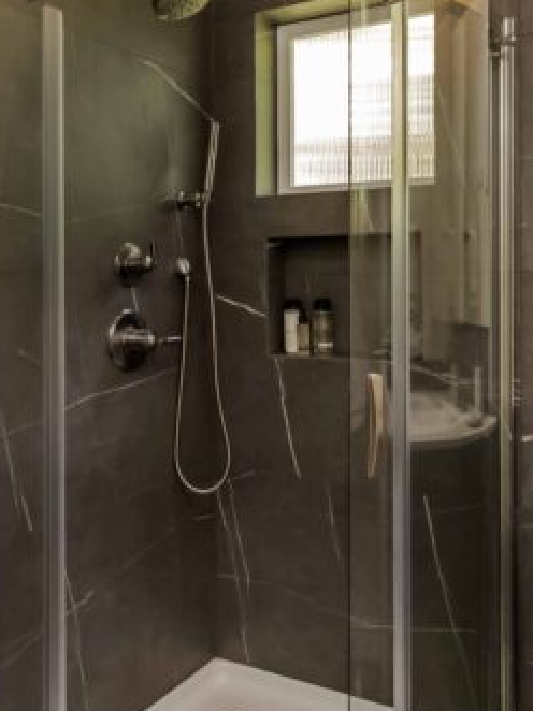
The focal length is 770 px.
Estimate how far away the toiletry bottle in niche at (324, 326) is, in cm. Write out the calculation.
Edge pixels: (323, 297), (323, 355)
Physical size ≈ 15.3 cm
Apparent size = 355 − 297 = 58 px
Depth = focal length × physical size ÷ apparent size = 770 × 15.3 ÷ 58 = 203.1 cm
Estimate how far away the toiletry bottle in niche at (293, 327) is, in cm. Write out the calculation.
Edge pixels: (293, 299), (293, 355)
Physical size ≈ 15.2 cm
Apparent size = 355 − 299 = 56 px
Depth = focal length × physical size ÷ apparent size = 770 × 15.2 ÷ 56 = 209.0 cm
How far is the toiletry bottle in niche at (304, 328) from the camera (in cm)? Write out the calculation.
Edge pixels: (303, 306), (303, 355)
Physical size ≈ 13.2 cm
Apparent size = 355 − 306 = 49 px
Depth = focal length × physical size ÷ apparent size = 770 × 13.2 ÷ 49 = 207.4 cm
